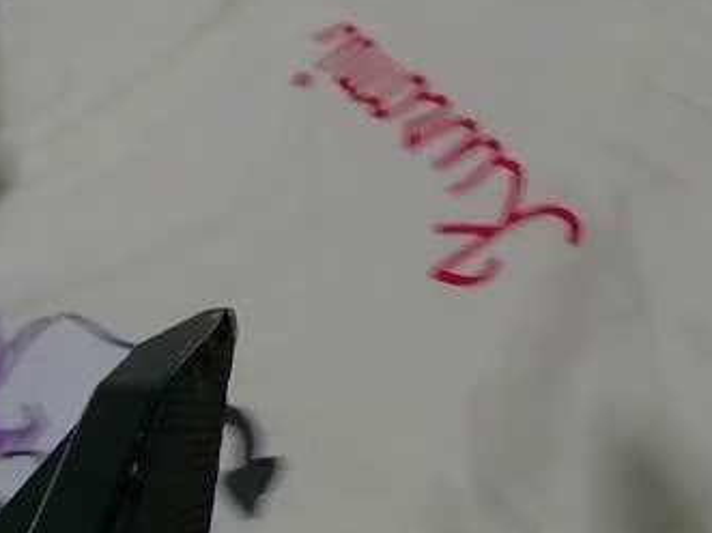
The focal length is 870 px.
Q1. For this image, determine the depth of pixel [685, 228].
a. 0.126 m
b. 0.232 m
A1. b

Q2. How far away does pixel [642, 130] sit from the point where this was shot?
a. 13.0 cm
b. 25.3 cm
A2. b

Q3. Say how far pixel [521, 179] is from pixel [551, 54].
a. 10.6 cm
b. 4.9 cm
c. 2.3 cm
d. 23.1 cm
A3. b

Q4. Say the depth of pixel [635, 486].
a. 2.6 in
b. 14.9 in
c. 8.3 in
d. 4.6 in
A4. c

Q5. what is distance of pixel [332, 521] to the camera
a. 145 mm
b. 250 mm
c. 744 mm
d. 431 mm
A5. b

